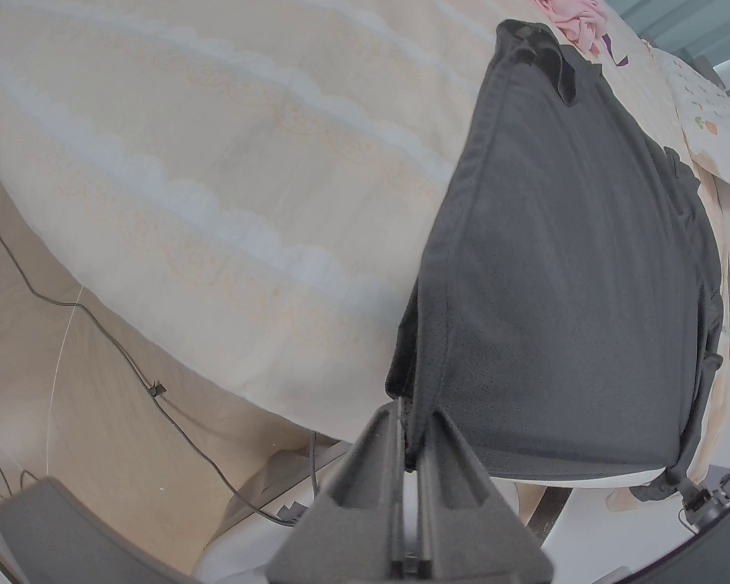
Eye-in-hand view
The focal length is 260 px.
the spot at <482, 69> range from camera	13 centimeters.
the spot at <254, 197> z distance from camera	10 centimeters.
the spot at <495, 427>/the spot at <257, 481> farther from lens	The spot at <257, 481>.
the spot at <538, 204> depth	12 centimeters.
straight-line distance the spot at <524, 117> to the spot at <495, 427>	19 centimeters.
